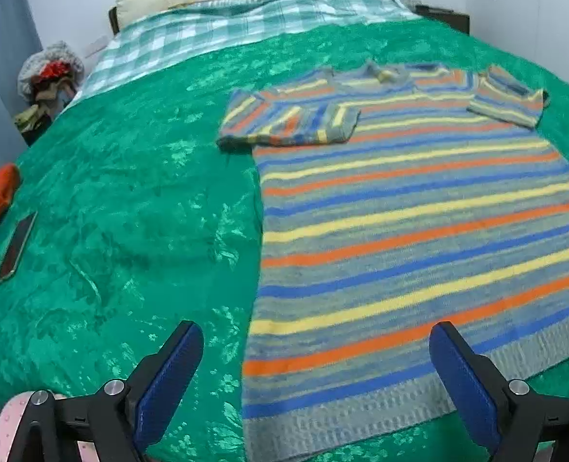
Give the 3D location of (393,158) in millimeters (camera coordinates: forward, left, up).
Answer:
(288, -111, 76)

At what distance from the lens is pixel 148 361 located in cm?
8.4

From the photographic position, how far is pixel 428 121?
13.00 inches

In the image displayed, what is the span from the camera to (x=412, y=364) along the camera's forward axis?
152 millimetres

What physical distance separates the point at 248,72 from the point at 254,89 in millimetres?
150

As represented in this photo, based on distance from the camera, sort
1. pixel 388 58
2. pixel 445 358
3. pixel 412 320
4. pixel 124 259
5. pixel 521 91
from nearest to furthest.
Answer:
pixel 445 358, pixel 412 320, pixel 124 259, pixel 521 91, pixel 388 58

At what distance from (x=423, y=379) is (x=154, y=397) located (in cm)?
14.4

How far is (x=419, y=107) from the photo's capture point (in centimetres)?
36.0

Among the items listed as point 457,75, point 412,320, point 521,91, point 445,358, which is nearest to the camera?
point 445,358

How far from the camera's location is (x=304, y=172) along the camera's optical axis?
298 millimetres

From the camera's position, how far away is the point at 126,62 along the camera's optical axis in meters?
1.24

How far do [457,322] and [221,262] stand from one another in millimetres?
185

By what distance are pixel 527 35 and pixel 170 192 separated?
183.4 cm

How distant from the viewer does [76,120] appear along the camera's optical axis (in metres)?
0.85

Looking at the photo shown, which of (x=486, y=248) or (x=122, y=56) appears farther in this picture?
(x=122, y=56)

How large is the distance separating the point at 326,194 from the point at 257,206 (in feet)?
0.21

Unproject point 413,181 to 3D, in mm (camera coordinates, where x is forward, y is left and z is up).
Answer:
(259, -120, 48)

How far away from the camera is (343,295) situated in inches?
7.66

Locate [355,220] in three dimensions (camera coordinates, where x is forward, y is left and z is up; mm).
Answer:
(239, -58, 8)

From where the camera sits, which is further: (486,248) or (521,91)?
(521,91)

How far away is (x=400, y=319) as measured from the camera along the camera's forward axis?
17.4cm

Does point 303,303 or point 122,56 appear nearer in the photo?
point 303,303

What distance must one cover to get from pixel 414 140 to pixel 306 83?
0.789 feet
